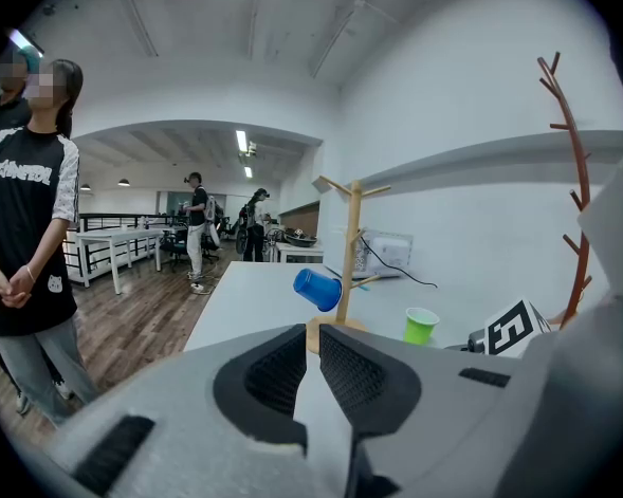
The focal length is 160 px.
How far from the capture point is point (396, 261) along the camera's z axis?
0.76m

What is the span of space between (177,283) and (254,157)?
3.72 meters

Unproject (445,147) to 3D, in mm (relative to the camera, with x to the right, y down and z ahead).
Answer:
(738, -557, 627)

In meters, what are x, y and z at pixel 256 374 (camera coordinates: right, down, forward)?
(-0.025, 0.057, 0.060)

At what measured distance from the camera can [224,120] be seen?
143.6 centimetres

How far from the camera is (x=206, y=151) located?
4.06 metres

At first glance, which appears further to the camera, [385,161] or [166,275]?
[166,275]

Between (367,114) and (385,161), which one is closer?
(385,161)

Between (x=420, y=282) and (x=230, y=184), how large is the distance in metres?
5.95

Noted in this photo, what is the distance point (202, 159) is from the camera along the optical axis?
14.521 ft

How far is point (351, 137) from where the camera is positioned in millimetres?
1549

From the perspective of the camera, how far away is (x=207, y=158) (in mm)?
4462

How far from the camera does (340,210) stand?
1.95 metres

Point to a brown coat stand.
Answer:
[572, 190]

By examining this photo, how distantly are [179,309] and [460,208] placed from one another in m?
2.55

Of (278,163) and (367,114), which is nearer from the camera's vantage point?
(367,114)

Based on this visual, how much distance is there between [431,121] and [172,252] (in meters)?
3.91

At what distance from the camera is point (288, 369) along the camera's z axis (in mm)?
82
